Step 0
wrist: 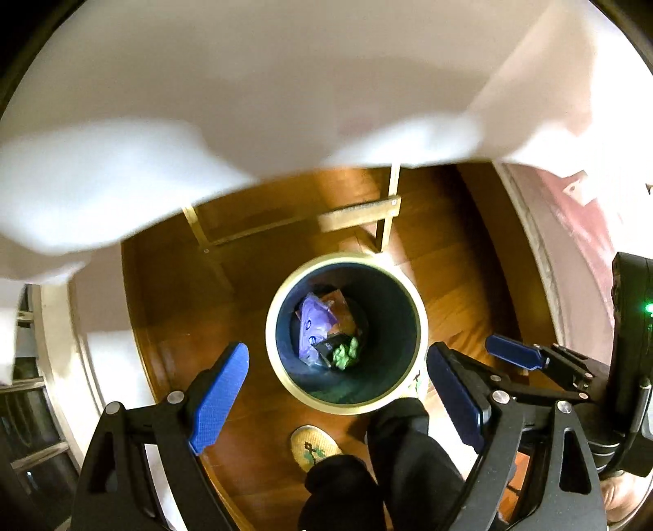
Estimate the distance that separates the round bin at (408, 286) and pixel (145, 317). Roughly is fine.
621 mm

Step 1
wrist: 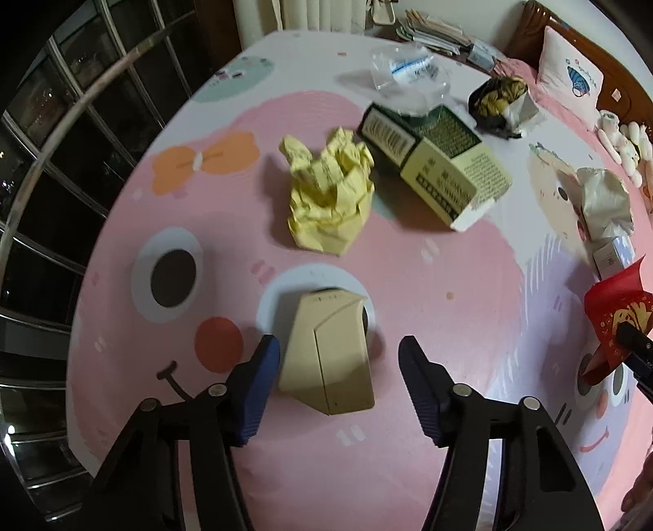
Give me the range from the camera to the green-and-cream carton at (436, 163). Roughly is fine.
125 mm

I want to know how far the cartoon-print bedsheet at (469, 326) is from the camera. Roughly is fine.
146 mm

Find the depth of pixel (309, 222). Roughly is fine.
134 mm

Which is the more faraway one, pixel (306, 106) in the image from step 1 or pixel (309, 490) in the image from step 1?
pixel (306, 106) in the image from step 1

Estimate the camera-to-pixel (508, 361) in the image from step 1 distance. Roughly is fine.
139 mm

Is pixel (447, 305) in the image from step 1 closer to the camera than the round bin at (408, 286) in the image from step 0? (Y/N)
Y

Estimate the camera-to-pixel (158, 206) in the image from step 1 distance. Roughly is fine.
166 mm

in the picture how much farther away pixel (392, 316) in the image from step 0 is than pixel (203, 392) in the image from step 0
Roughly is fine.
389 mm

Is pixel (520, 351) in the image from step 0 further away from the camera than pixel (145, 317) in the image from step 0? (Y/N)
N

